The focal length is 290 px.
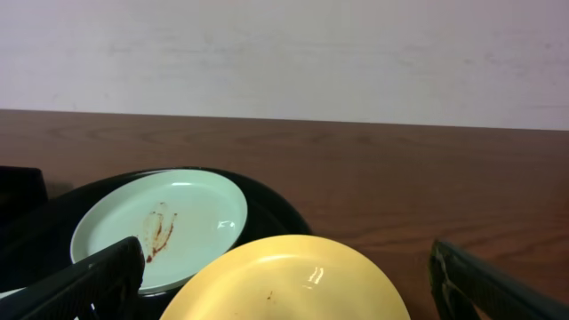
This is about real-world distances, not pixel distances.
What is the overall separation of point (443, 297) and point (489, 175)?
1.464ft

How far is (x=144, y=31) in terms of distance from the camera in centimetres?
54.8

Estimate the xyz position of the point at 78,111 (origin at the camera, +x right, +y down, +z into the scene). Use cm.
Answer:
(-46.6, -10.8, 65.5)

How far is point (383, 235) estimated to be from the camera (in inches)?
13.10

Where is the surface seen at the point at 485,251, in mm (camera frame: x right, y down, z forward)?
(222, 101, 311)

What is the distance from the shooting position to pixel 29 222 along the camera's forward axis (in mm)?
332

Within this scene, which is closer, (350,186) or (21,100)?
(350,186)

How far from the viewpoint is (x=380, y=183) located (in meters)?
0.424

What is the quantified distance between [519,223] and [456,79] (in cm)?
31.3

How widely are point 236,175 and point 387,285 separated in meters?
0.251

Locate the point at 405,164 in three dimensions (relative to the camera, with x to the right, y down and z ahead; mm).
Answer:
(202, 8, 469)

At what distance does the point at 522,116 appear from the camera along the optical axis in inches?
22.85

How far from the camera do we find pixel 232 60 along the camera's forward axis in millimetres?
562

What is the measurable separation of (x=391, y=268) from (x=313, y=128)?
347 millimetres

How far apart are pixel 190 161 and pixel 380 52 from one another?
395 millimetres

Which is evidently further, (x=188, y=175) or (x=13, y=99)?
(x=13, y=99)

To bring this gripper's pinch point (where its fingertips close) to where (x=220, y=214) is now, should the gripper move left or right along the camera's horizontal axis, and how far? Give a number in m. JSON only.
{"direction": "left", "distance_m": 0.075}

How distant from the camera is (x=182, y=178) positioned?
1.302ft

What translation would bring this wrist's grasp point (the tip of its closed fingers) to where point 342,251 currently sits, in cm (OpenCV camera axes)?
(5.4, 4.7, 15.9)

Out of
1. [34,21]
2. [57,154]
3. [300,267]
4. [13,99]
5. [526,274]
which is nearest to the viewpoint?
[300,267]

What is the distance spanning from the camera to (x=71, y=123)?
0.606 metres

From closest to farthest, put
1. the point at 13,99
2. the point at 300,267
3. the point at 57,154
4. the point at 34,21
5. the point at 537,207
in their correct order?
the point at 300,267 < the point at 537,207 < the point at 57,154 < the point at 34,21 < the point at 13,99

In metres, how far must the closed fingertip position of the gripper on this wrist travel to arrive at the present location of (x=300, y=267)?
0.180

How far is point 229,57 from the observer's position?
55.9 centimetres

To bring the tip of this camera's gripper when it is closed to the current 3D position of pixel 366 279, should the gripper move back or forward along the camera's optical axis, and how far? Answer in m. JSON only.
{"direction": "forward", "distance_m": 0.135}

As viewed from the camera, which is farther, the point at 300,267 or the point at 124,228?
the point at 124,228
